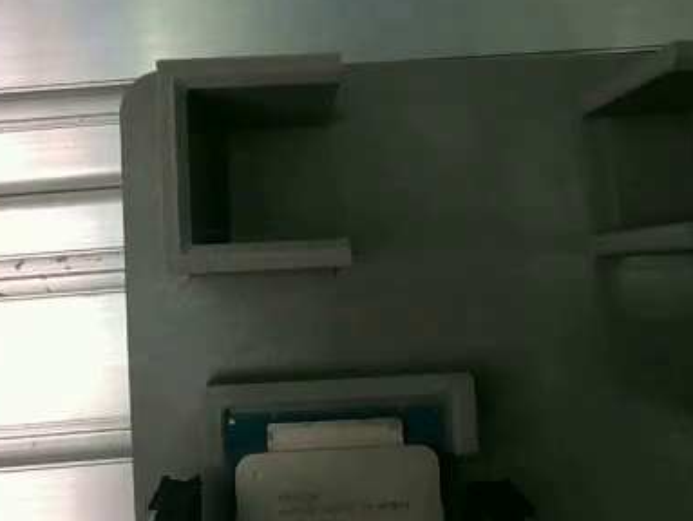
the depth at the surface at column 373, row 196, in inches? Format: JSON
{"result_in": 6.5}
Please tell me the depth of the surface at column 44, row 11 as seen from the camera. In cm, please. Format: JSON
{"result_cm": 16.3}
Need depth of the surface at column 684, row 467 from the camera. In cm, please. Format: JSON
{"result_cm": 17.4}
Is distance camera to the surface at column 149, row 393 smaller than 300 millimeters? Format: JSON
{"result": true}
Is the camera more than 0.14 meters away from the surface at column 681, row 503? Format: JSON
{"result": true}
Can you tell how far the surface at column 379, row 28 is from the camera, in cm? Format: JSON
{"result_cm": 17.1}
